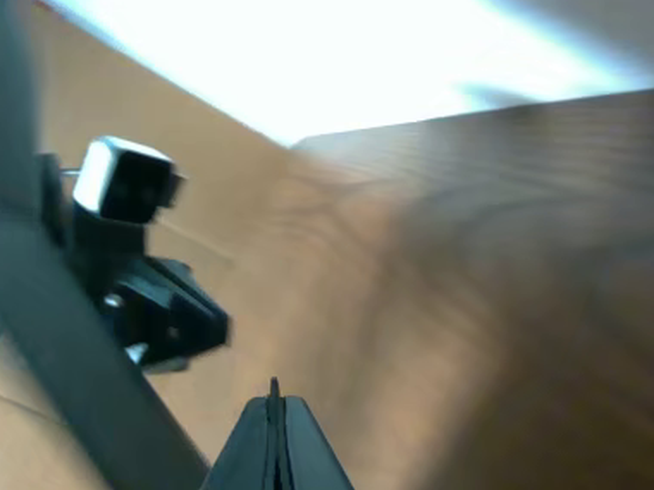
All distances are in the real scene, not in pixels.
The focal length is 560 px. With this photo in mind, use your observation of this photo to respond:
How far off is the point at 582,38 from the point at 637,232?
96 mm

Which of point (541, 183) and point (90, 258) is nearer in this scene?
point (90, 258)

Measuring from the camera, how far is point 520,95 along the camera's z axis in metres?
0.375

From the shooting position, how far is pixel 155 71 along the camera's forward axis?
2.853 feet

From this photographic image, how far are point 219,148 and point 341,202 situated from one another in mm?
378

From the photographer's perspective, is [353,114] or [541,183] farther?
[353,114]

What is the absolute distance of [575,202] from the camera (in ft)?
1.002

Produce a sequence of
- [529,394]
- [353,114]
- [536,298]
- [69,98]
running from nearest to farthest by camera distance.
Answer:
[529,394] → [536,298] → [353,114] → [69,98]

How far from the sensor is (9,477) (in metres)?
0.876

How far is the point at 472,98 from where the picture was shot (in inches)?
16.58

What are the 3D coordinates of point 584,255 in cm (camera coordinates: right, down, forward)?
(12.4, 0.5, 28.2)

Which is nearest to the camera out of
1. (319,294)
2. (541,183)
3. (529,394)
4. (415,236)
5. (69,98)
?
(529,394)

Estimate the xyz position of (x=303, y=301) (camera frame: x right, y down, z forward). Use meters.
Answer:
(-0.025, 0.058, 0.576)

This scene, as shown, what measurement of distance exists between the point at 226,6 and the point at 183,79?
0.420 m

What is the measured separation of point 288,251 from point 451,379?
39.5cm

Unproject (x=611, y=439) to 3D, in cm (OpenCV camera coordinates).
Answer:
(10.9, 7.5, 22.7)

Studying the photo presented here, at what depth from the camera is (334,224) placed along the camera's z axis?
0.601m

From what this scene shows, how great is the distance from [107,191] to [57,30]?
0.677 metres

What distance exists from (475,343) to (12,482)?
2.918 ft

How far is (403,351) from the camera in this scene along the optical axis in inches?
14.92

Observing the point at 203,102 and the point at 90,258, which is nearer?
the point at 90,258

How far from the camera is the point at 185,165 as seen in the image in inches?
35.72

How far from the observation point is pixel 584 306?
0.268 metres
